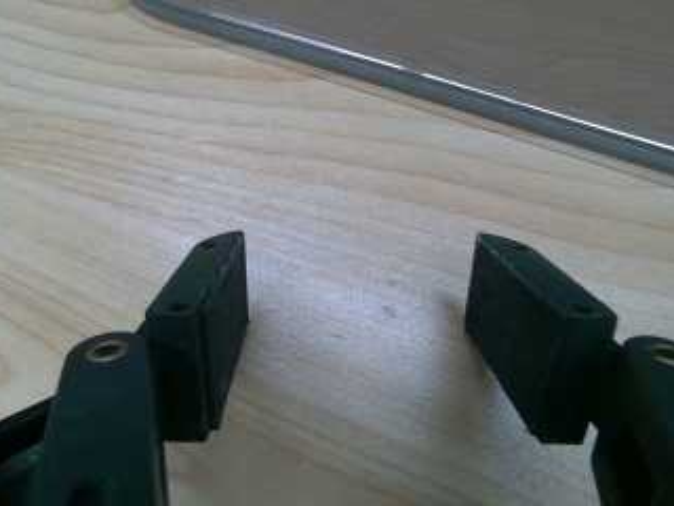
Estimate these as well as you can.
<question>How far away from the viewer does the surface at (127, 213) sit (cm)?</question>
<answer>It's roughly 12.1cm from the lens.</answer>
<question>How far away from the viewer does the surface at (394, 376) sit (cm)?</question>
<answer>It's roughly 10.2cm from the lens.</answer>
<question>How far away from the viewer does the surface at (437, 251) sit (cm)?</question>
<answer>It's roughly 11.8cm from the lens.</answer>
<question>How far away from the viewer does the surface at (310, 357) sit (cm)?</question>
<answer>It's roughly 10.3cm from the lens.</answer>
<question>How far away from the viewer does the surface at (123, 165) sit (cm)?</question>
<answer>It's roughly 12.8cm from the lens.</answer>
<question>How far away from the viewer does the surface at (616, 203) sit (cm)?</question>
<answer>It's roughly 12.7cm from the lens.</answer>
